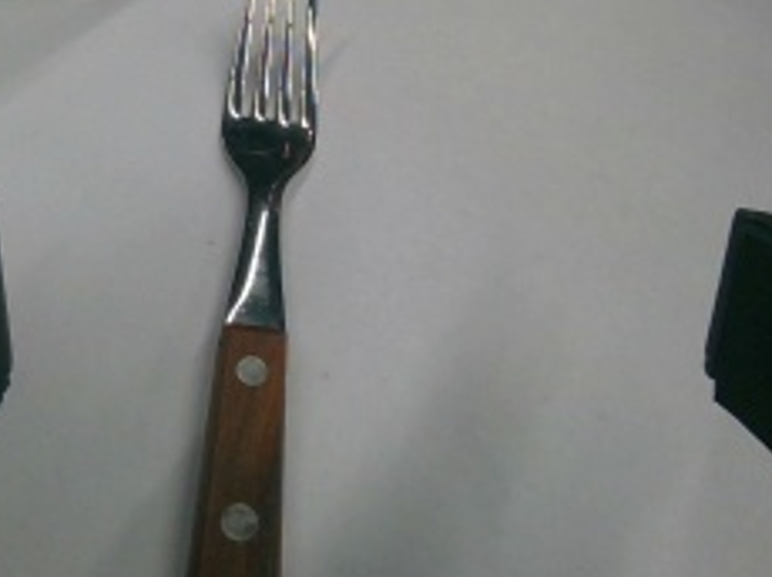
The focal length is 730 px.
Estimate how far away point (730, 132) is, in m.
0.21
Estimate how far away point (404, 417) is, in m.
0.14
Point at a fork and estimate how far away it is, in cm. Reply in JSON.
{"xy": [270, 92], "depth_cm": 19.5}
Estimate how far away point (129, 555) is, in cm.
11.9
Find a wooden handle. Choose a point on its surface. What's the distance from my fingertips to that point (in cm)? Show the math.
Where the fingertips would meet: at (355, 226), depth ≈ 11.2 cm
Wooden handle: at (243, 478), depth ≈ 12.2 cm
Forward = object depth − fingertip depth = 12.2 − 11.2 = 1.0 cm
Right of the fingertips ≈ -1.8 cm
Down from the fingertips ≈ 4.3 cm
Distance = √(forward² + right² + down²) = √(1.0² + (-1.8)² + 4.3²) = 4.8 cm
